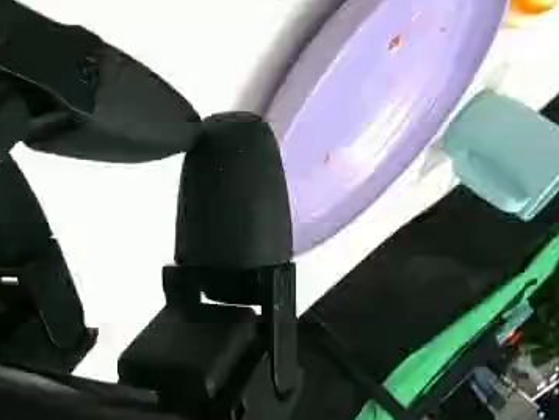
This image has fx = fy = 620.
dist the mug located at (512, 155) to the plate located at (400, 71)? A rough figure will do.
7 inches
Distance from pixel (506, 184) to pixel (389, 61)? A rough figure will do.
8 inches
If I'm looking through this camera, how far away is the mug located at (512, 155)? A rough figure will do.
20 inches
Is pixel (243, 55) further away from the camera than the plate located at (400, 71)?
no
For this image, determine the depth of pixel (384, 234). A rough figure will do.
25 inches
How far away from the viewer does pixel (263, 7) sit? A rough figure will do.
10 inches
